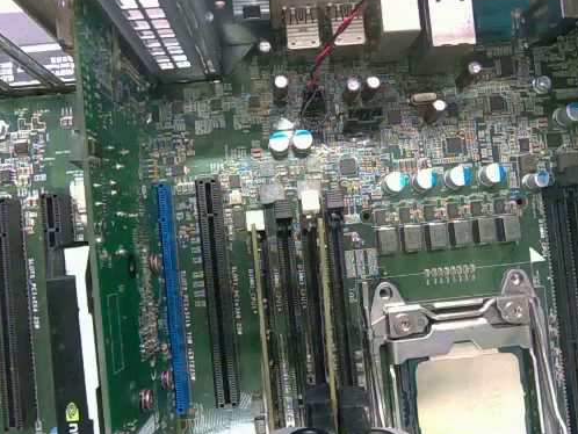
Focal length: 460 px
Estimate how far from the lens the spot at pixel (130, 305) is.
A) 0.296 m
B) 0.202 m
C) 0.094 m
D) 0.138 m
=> D
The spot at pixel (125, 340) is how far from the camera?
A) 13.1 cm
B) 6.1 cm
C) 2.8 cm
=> A
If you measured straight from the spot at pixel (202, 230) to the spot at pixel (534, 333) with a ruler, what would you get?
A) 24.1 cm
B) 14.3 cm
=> B
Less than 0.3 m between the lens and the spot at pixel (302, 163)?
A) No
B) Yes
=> B
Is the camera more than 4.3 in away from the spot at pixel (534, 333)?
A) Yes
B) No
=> A
